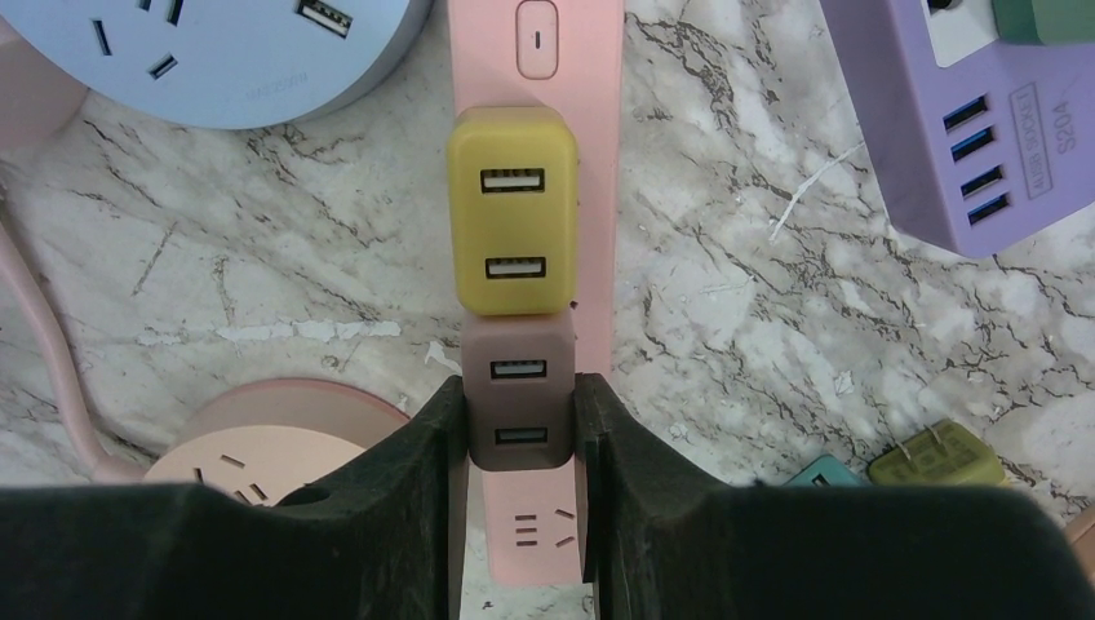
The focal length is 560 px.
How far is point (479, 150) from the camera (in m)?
0.10
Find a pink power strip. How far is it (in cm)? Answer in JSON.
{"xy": [537, 39], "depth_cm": 13.9}
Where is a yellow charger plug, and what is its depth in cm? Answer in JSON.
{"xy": [511, 227], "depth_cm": 11.2}
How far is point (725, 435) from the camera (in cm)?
22.8
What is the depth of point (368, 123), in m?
0.17
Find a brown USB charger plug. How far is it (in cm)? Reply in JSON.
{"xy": [519, 394], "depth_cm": 12.8}
